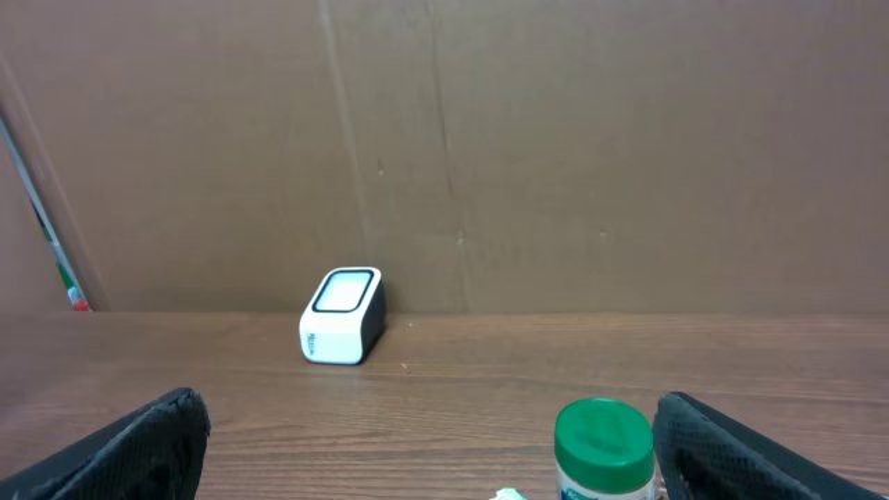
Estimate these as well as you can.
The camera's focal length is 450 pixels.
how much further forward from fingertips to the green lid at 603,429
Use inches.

6.2 inches

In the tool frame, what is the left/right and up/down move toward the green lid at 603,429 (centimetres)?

Right 11.1 centimetres, down 17.1 centimetres

